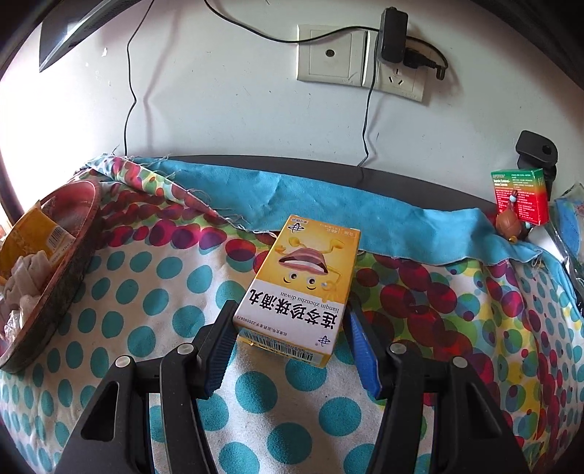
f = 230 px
Please report the distance between the lens and the surface at (249, 319). Answer in cm. Format: JSON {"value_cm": 10.2}
camera to the surface at (228, 269) distance pls
Answer in cm. Format: JSON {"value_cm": 16.2}
The surface at (138, 192) closer than 40 cm to the lens? Format: JSON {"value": true}
Range to the yellow cardboard medicine box seen at (299, 287), in cm? Format: JSON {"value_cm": 11.4}
